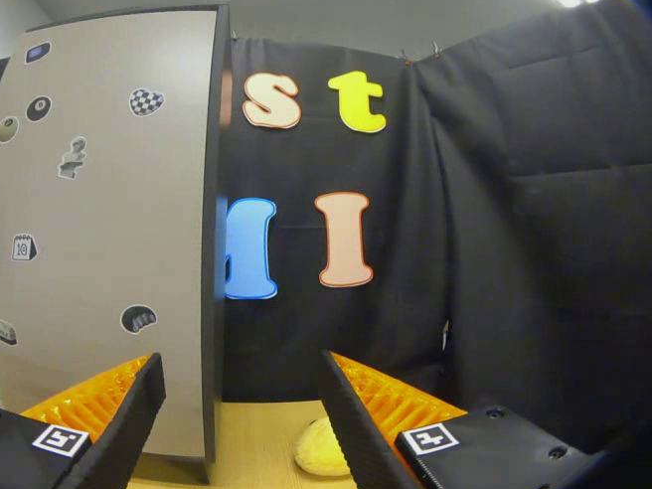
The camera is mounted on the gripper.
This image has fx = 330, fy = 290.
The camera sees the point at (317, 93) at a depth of 952 mm.
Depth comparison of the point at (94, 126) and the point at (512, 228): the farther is the point at (512, 228).
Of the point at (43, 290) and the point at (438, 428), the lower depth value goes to the point at (438, 428).
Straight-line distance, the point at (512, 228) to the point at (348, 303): 534 mm.
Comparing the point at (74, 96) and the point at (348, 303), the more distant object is the point at (348, 303).
